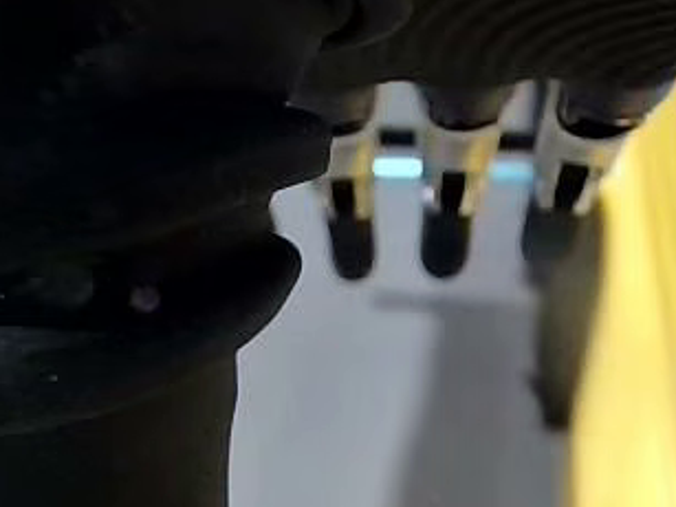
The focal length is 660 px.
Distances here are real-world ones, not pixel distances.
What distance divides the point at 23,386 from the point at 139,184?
0.068 feet

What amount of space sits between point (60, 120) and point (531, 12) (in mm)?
60

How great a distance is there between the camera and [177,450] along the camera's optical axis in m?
0.075

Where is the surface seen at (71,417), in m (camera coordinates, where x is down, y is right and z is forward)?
(0.015, -0.025, 0.061)

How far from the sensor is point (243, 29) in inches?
2.42

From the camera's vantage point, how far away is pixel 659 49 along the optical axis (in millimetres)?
98

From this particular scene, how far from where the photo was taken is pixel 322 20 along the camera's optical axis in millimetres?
70

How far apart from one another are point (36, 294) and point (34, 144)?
14 millimetres

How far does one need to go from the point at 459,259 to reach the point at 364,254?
31 mm

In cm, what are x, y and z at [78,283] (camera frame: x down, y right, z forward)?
(0.3, -2.3, 6.1)

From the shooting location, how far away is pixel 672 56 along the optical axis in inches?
3.95

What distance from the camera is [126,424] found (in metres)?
0.069

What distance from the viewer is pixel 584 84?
116 mm

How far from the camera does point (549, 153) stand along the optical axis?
16.6 centimetres

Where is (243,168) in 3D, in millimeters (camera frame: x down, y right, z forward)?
(-8, -9, 64)

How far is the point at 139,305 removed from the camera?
0.065m

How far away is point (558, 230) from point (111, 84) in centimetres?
14.8
